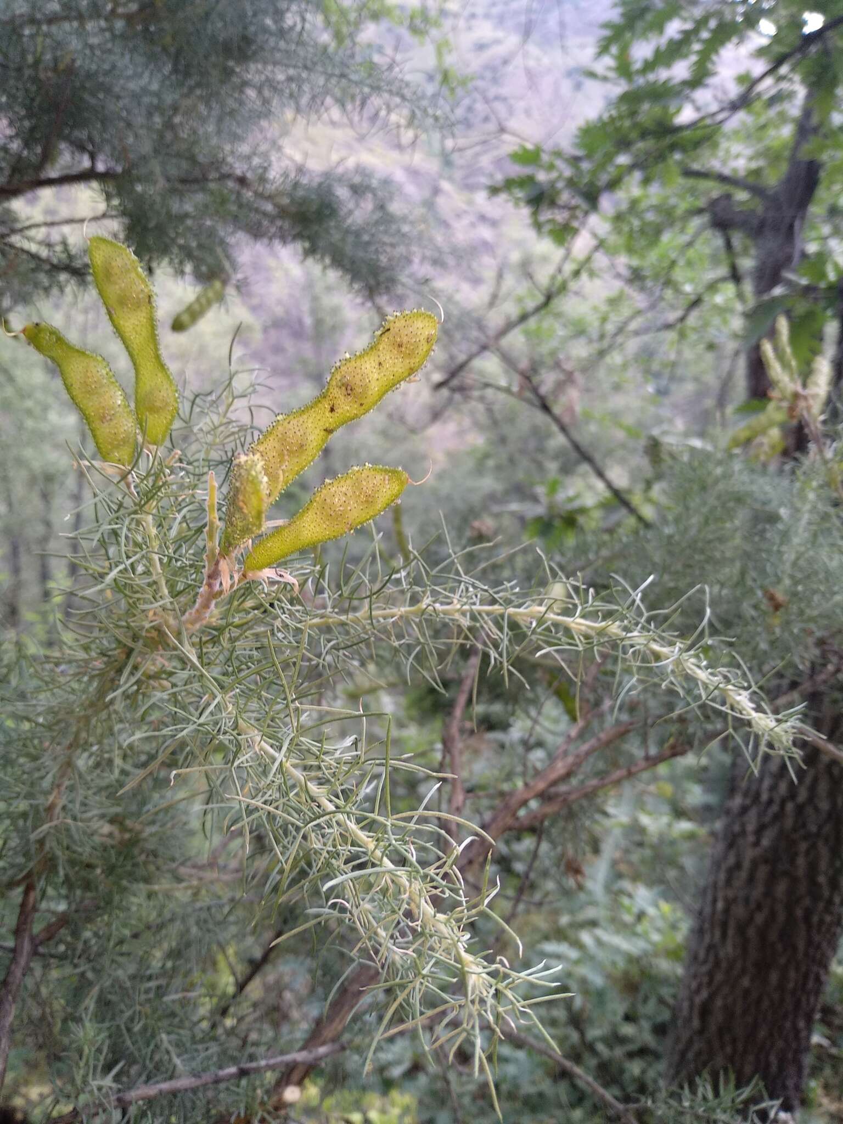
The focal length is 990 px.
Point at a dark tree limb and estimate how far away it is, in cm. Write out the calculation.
Location: (596, 787)
Opposite edges: (512, 825), (686, 744)
Size in pixels = sqrt((686 - 512)**2 + (825 - 744)**2) = 192 px
Real size ~ 13.4 cm
Distance = focal length * real size / size in pixels = 990 * 13.4 / 192 = 69.1 cm
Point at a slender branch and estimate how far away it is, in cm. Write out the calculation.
Location: (455, 743)
Opposite edges: (451, 835), (476, 648)
Size in pixels = sqrt((476 - 451)**2 + (835 - 648)**2) = 189 px
Real size ~ 13.6 cm
Distance = focal length * real size / size in pixels = 990 * 13.6 / 189 = 71.2 cm
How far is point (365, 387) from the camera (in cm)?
43.4
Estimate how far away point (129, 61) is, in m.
0.801
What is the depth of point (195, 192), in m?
0.919
